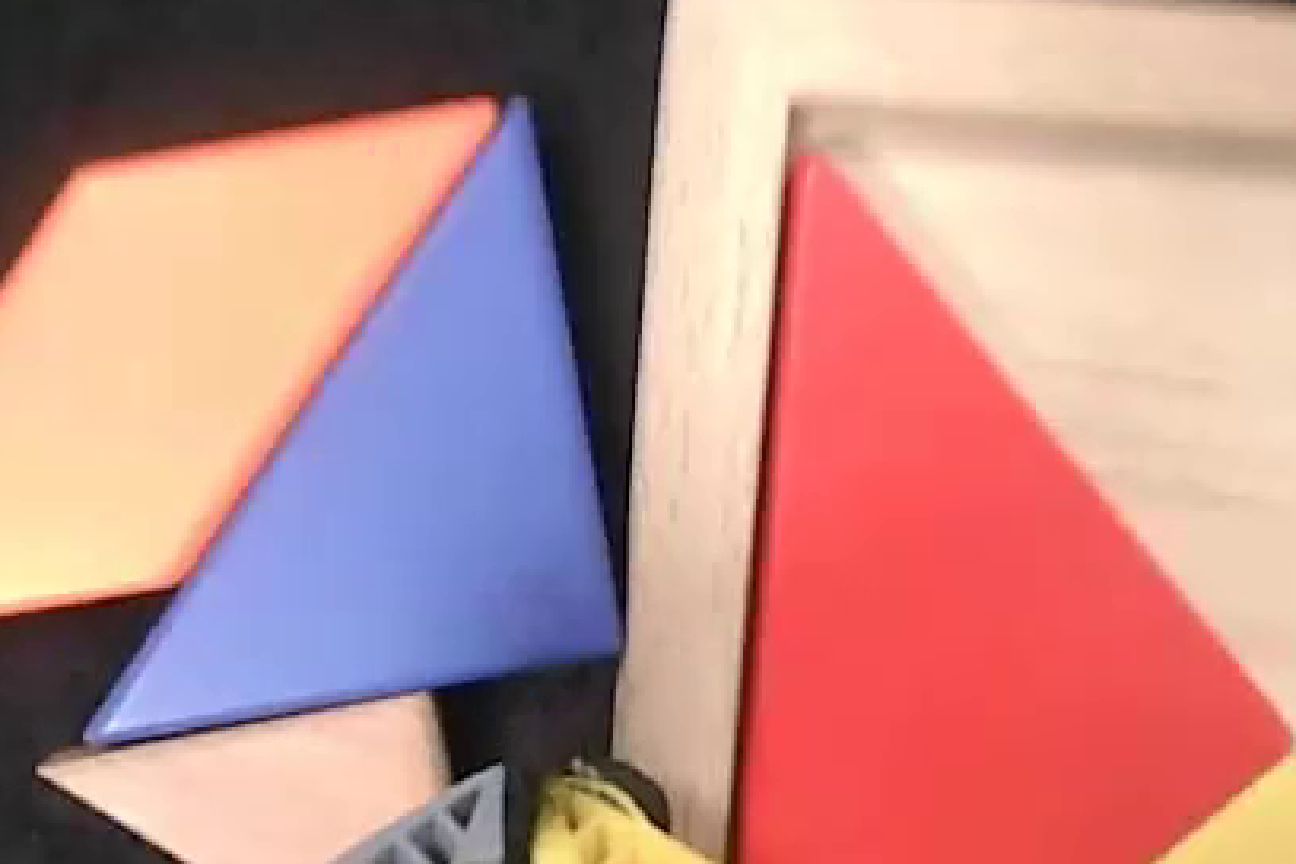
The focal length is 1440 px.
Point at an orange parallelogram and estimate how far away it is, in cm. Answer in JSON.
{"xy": [138, 360], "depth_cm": 11.6}
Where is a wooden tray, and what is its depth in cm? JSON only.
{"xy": [709, 328], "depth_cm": 12.2}
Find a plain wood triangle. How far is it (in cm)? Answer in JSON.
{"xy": [265, 795], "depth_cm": 12.3}
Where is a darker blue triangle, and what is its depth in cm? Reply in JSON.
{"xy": [408, 503], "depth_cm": 11.8}
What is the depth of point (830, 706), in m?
0.129
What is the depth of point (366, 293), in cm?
11.6
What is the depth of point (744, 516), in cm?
12.4
